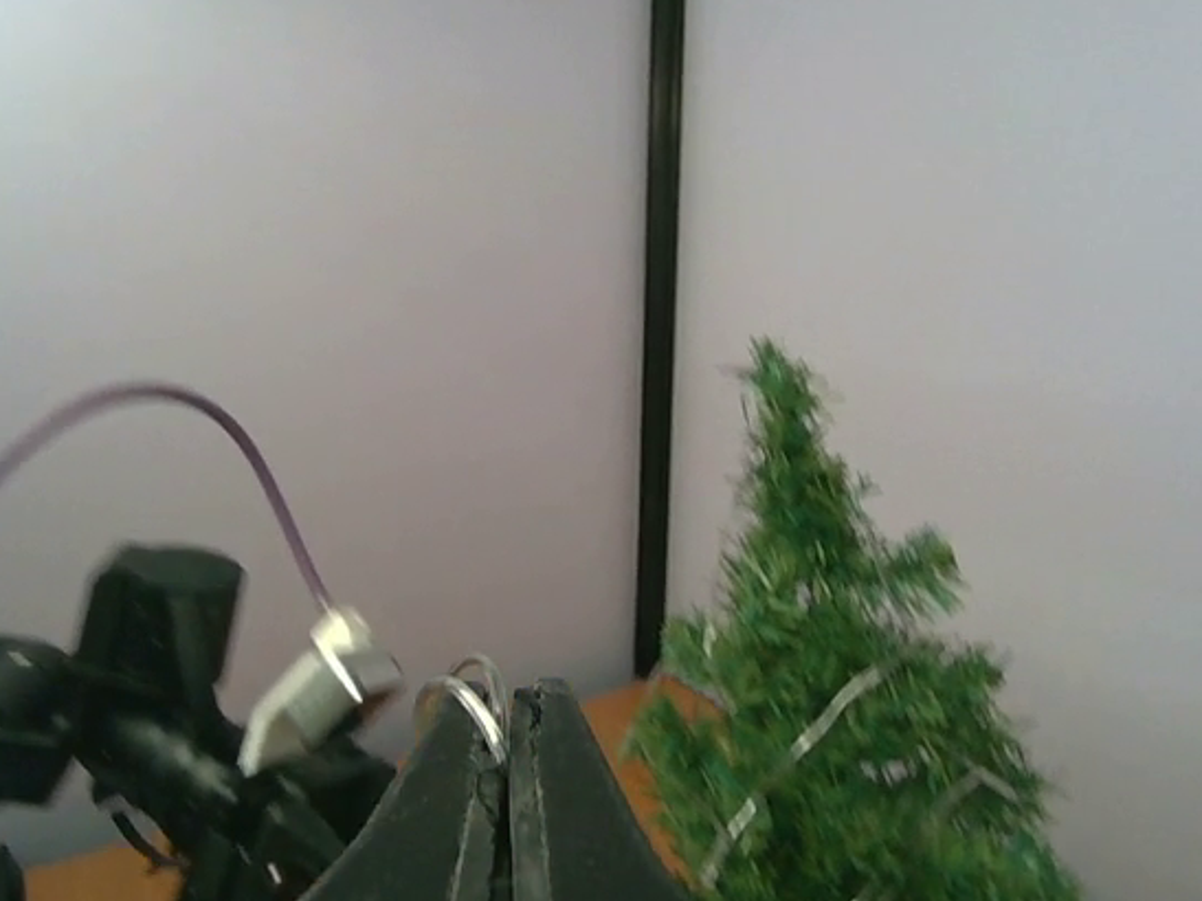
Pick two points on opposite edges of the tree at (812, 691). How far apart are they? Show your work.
Physical size: about 14.4 cm
Opposite edges: (646, 762), (942, 637)
Size in the image = sqrt((942 - 646)^2 + (762 - 637)^2) = 321 px
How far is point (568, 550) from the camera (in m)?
1.037
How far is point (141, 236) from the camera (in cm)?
72.7
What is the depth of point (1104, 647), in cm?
64.6
